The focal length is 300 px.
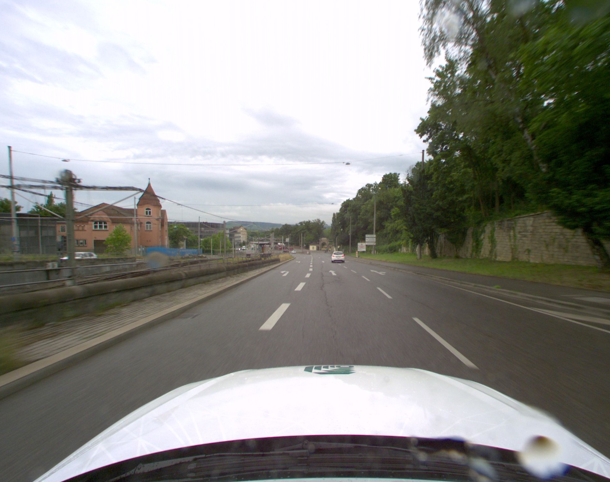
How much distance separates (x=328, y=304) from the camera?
8.49m

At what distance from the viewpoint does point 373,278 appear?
1614cm

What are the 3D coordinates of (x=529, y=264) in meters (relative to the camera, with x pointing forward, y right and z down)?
(16.79, 13.12, 1.35)

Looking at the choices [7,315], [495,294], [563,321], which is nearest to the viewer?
[7,315]

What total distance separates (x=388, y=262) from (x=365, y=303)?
23073 mm

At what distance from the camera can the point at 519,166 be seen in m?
12.2

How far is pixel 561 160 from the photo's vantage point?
11.3m

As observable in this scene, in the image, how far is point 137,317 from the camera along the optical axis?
258 inches

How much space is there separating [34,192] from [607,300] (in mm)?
27407

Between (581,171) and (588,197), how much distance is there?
930mm

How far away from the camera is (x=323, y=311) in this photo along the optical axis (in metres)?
7.46

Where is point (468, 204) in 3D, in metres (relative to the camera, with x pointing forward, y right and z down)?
(33.06, 18.41, -3.95)

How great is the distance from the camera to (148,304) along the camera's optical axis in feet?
26.9

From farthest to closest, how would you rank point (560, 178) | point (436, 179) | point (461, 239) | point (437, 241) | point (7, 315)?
point (437, 241), point (461, 239), point (436, 179), point (560, 178), point (7, 315)

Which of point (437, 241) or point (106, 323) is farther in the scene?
point (437, 241)

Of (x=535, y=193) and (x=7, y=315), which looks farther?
(x=535, y=193)

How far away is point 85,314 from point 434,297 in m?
9.14

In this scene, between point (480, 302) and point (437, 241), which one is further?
point (437, 241)

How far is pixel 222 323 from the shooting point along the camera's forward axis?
6.43m

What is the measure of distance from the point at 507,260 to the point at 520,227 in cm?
233

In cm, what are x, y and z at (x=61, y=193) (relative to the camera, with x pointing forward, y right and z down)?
(1775, -1324, -257)

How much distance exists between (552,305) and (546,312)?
1145mm

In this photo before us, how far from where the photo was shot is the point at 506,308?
734 centimetres
